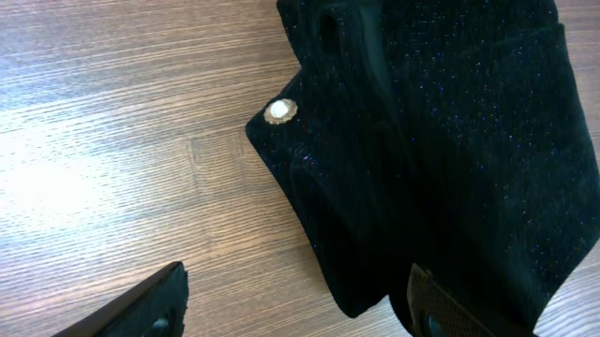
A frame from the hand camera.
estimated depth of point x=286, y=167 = 24cm
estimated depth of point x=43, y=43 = 20cm
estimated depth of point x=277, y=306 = 25cm
